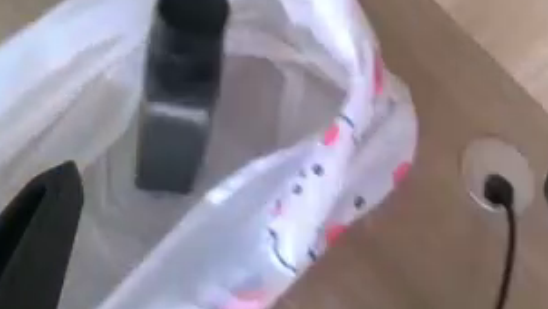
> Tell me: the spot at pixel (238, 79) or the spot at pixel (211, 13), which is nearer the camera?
Going with the spot at pixel (211, 13).
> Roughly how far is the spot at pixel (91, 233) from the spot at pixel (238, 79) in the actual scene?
The distance is about 13.8 centimetres.
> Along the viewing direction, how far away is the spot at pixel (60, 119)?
Depth: 33.9 centimetres.
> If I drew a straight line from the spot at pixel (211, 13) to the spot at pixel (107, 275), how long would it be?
My estimate is 16.2 centimetres.
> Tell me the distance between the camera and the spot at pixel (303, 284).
Around 32.6 centimetres.
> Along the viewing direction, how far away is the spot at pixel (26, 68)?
Maybe 30.8 centimetres.
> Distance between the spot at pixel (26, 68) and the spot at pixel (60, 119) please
Straight line: 4.0 centimetres.
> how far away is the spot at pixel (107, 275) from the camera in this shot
It's roughly 32.8 centimetres from the lens.
